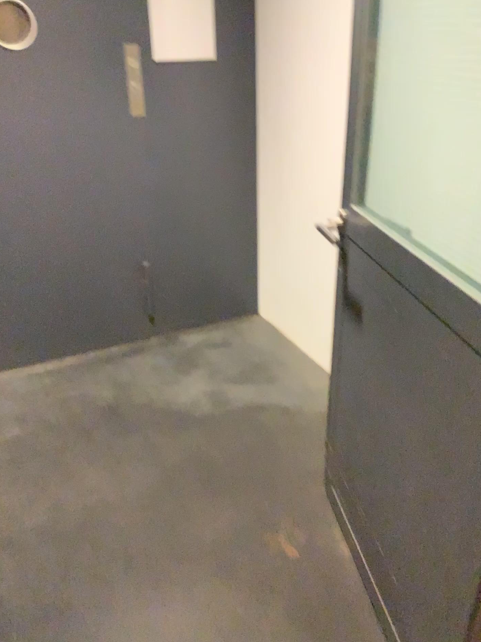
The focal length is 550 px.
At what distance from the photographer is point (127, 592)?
1.62m

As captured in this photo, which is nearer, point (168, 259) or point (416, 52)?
point (416, 52)

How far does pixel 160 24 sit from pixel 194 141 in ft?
1.75

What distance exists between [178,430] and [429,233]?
1541mm

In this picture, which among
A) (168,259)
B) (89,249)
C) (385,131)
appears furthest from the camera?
(168,259)

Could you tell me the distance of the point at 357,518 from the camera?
1602 mm

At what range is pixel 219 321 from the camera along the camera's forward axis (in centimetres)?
321

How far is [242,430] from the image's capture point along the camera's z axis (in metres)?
2.30

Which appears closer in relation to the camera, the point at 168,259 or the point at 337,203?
the point at 337,203

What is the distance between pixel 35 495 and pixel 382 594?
1.24 metres

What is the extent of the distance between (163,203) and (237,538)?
5.50 ft

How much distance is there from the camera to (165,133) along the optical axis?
8.65 feet

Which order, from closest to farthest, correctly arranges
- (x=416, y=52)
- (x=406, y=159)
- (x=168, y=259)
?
(x=416, y=52), (x=406, y=159), (x=168, y=259)

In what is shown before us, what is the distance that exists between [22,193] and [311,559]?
1.94m

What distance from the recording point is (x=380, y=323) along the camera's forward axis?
1302 mm

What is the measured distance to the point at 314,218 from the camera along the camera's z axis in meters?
2.51

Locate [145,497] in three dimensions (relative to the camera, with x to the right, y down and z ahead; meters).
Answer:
(-0.34, 0.63, 1.97)

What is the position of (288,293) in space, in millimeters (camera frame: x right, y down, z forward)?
(255, -149, 2904)

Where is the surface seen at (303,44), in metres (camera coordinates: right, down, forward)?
(0.27, -1.17, 2.31)

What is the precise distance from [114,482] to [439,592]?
1.27 meters

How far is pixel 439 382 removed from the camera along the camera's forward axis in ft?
3.38

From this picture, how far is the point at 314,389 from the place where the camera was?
2578 millimetres

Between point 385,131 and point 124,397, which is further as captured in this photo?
point 124,397
